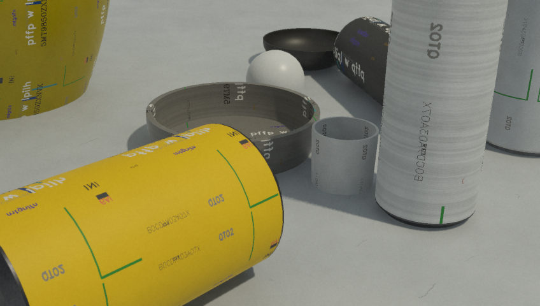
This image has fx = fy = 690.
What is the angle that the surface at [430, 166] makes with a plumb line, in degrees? 0
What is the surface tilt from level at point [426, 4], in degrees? 90
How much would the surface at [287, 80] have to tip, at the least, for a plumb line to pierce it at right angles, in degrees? 76
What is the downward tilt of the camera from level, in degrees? 24
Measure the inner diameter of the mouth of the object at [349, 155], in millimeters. 35
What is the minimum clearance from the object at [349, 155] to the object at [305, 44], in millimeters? 177
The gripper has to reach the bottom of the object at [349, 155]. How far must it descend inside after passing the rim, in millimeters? 26
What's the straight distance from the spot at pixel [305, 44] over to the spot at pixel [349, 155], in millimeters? 288
